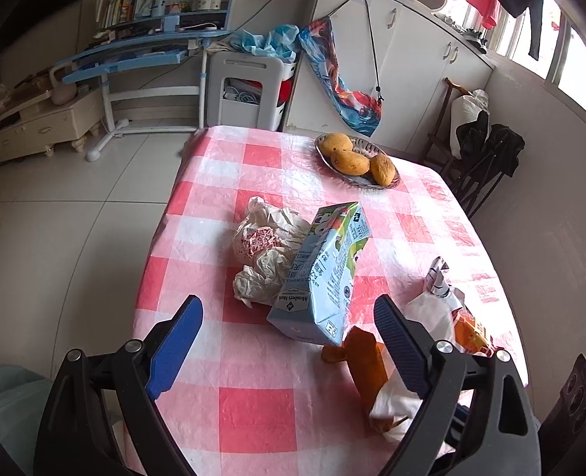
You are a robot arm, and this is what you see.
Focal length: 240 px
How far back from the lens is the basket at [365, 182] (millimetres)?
I'd say 342 mm.
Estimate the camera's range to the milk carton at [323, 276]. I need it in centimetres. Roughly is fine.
That's 17 cm.
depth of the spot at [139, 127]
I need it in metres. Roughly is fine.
It's 1.04 m away.
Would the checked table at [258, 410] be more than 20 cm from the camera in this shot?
No.
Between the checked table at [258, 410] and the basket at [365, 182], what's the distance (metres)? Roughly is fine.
roughly 0.32 m
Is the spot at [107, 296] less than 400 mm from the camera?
No.
